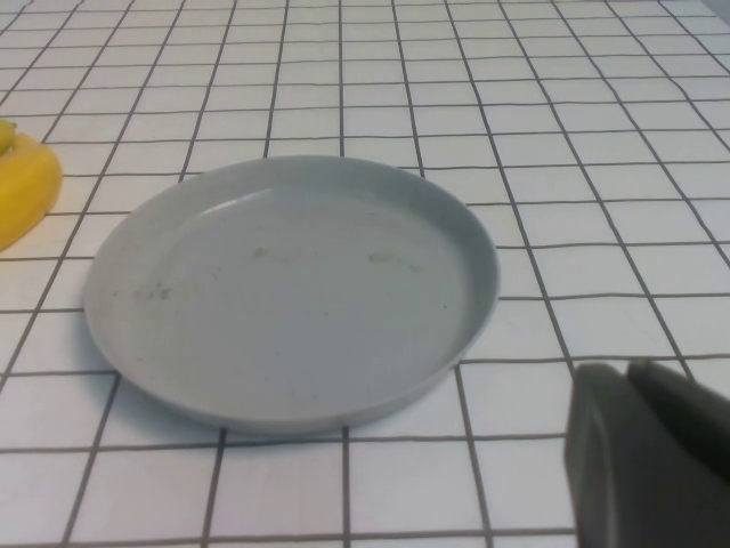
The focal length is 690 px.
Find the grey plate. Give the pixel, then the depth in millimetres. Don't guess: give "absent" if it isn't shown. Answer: (291, 287), 343 mm
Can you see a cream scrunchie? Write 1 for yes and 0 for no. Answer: 0
